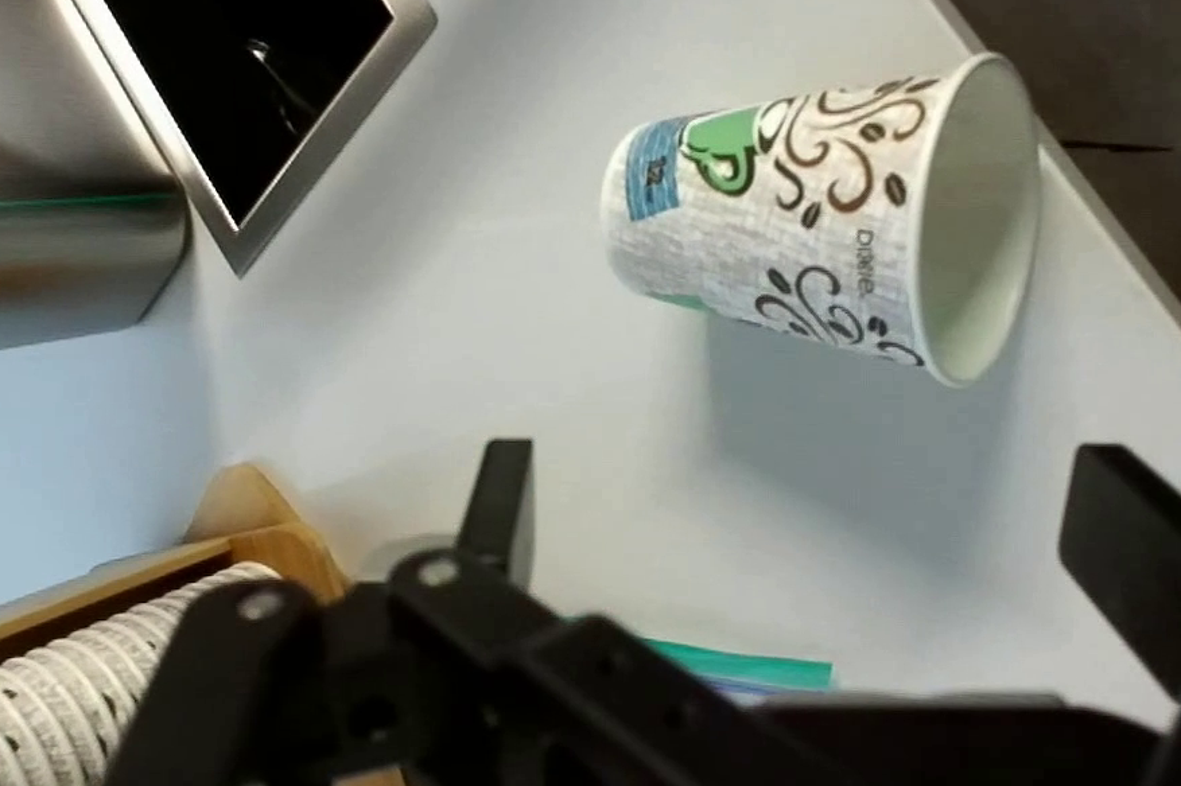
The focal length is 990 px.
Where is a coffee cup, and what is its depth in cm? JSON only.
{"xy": [803, 214], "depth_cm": 25.8}
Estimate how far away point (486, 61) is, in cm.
40.4
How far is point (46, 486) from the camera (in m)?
0.669
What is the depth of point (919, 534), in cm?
34.1
